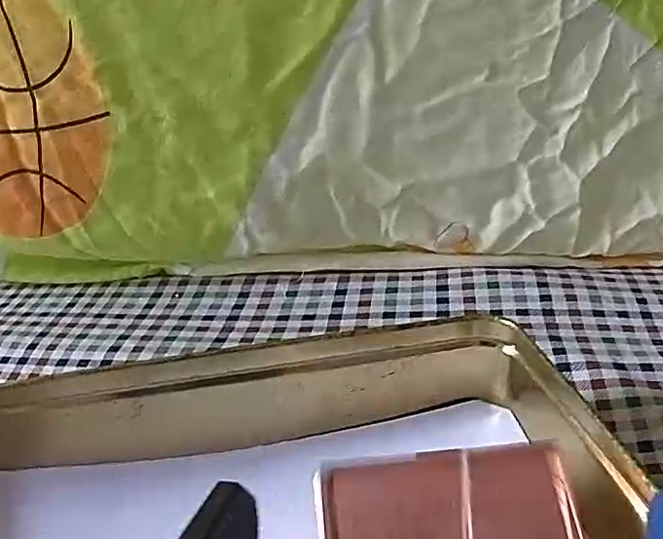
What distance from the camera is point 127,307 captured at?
345 millimetres

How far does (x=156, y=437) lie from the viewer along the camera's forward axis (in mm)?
213

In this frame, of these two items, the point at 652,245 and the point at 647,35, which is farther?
the point at 652,245

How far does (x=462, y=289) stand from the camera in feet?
1.071

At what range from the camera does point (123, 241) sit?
332 mm

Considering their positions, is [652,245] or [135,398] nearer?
[135,398]

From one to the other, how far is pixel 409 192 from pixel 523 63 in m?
0.092

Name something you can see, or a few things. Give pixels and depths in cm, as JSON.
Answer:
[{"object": "pink case", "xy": [452, 526], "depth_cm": 16.0}]

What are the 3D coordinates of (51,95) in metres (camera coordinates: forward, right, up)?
(0.288, -0.153, 0.094)

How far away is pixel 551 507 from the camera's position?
0.161 meters

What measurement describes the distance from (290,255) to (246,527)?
0.243 m

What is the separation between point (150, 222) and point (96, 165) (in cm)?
4.5

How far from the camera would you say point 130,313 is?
1.108 feet

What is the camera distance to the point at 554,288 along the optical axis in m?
0.317

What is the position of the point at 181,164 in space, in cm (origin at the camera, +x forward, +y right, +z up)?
(30.8, -8.0, 5.6)

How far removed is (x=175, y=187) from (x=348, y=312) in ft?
0.378

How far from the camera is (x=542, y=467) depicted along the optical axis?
0.175m

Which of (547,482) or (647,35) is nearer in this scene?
(547,482)
